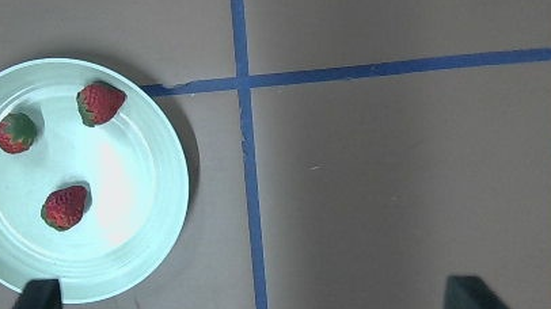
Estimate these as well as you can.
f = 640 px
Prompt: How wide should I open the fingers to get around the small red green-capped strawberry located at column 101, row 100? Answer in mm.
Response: 34

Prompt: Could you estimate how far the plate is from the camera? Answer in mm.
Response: 506

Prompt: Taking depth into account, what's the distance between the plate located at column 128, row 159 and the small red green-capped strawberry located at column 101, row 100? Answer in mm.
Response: 57

